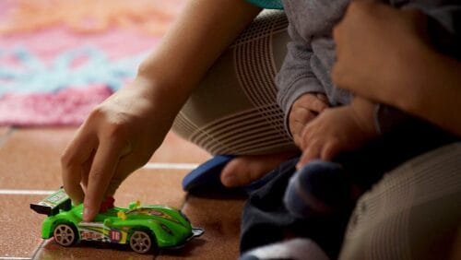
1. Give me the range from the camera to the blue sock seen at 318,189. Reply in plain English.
The blue sock seen at 318,189 sits about 1.22 meters away.
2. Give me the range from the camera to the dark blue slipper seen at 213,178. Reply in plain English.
The dark blue slipper seen at 213,178 sits about 1.61 meters away.
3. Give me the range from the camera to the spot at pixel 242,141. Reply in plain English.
The spot at pixel 242,141 sits about 1.59 meters away.
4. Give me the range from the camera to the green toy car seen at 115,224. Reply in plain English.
The green toy car seen at 115,224 sits about 1.45 meters away.
